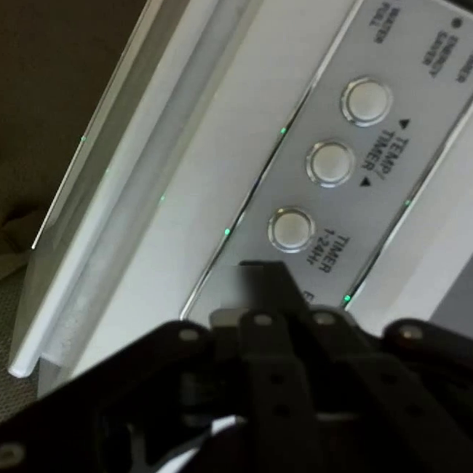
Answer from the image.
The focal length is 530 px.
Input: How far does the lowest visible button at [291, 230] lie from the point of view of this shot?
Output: 0.182 m
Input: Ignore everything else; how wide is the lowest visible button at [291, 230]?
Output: 0.015 m
